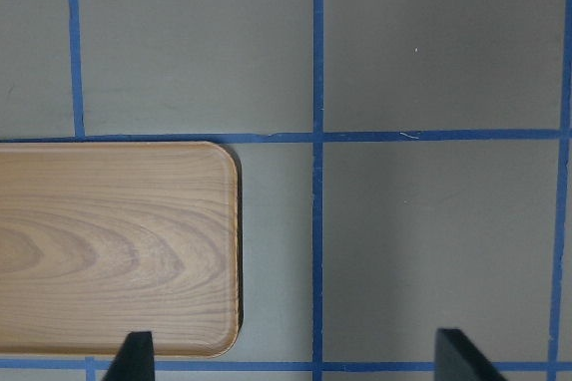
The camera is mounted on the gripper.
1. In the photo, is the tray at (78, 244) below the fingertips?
No
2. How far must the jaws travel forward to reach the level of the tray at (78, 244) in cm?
About 32.0 centimeters
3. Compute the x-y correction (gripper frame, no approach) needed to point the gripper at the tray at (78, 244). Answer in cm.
Left: 20.0 centimeters and down: 5.1 centimeters
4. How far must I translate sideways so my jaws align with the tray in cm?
Left: 20.0 centimeters
